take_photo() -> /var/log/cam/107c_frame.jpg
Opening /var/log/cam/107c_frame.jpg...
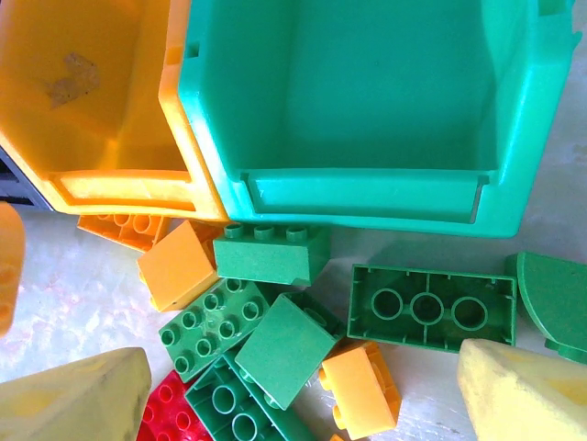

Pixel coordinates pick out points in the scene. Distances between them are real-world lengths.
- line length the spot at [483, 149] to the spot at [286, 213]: 9 centimetres
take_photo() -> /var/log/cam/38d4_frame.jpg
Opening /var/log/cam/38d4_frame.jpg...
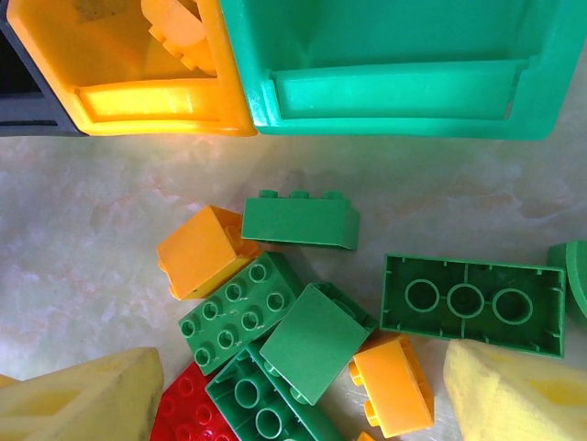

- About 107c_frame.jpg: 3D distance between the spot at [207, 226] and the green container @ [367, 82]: 11 centimetres
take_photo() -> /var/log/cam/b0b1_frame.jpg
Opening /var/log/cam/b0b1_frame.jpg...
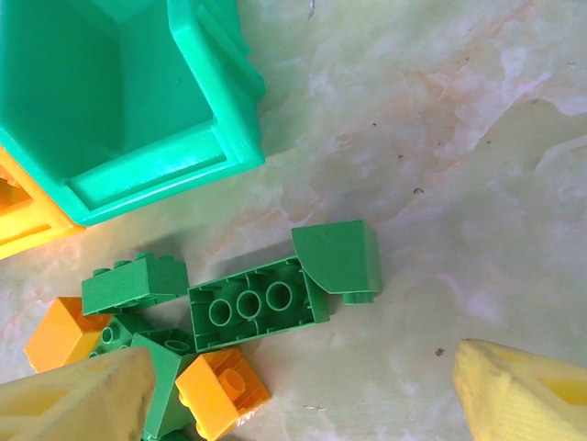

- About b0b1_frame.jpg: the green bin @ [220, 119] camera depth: 16 centimetres
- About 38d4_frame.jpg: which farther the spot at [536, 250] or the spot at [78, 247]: the spot at [78, 247]
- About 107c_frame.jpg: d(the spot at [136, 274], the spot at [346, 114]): 16 centimetres
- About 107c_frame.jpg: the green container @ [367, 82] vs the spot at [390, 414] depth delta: 5 centimetres
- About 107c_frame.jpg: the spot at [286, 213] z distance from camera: 16 centimetres
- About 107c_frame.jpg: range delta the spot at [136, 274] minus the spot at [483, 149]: 7 centimetres
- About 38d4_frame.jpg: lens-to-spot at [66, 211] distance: 26 centimetres
